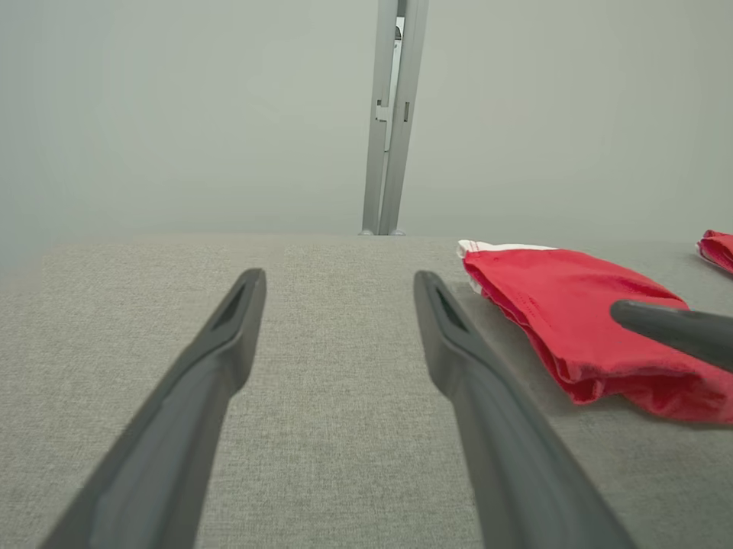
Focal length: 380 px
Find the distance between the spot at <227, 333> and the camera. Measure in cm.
about 7.6 centimetres
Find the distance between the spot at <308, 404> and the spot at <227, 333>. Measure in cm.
about 18.5 centimetres
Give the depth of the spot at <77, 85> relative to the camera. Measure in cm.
about 58.7 centimetres
